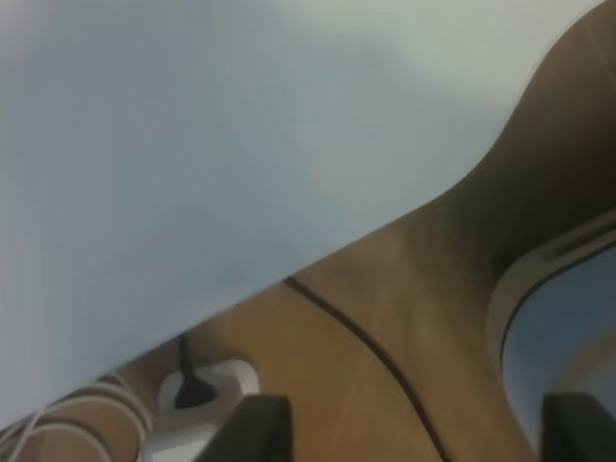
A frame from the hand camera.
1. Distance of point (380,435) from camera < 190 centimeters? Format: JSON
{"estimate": true}
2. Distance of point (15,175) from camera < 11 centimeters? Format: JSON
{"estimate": false}
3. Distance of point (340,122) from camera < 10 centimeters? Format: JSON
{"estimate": false}
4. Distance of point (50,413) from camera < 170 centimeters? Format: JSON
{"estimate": true}
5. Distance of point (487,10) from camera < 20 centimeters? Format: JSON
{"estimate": false}
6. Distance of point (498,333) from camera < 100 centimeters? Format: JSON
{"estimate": true}
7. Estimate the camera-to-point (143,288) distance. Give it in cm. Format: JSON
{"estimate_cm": 26.9}
